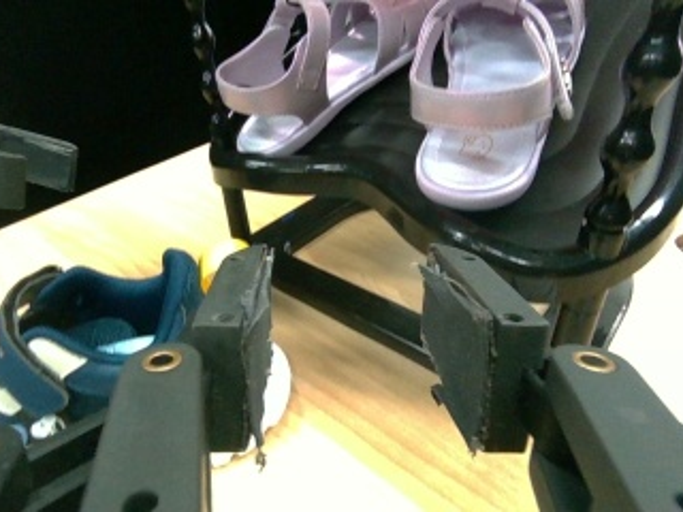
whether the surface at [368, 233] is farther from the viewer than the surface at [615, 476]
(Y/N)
Y.
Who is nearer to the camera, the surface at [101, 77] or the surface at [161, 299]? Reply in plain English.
The surface at [161, 299], it seems.
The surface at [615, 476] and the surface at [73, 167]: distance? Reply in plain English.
About 9.9 inches.
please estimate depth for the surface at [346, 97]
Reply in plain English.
Around 11.6 inches.
